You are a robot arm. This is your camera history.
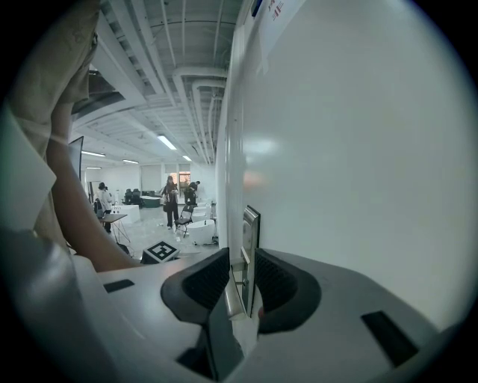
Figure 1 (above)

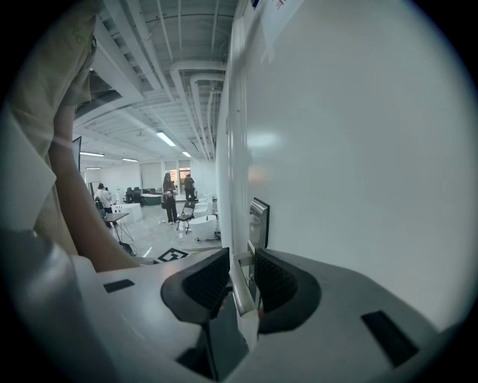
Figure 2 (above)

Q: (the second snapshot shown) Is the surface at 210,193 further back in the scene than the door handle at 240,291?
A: Yes
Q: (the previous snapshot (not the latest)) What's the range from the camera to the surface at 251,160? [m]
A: 0.23 m
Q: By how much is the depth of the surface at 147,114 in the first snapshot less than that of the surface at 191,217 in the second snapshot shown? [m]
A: 1.42 m
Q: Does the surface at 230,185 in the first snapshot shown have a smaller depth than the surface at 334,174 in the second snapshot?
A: No
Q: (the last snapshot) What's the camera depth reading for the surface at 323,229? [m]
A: 0.08 m
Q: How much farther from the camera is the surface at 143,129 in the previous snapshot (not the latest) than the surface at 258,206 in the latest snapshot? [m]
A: 1.70 m
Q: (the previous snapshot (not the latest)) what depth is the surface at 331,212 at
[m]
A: 0.06 m
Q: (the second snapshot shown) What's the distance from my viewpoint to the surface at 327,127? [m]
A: 0.07 m
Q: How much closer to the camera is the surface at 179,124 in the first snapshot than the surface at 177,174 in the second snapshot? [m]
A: 1.62 m
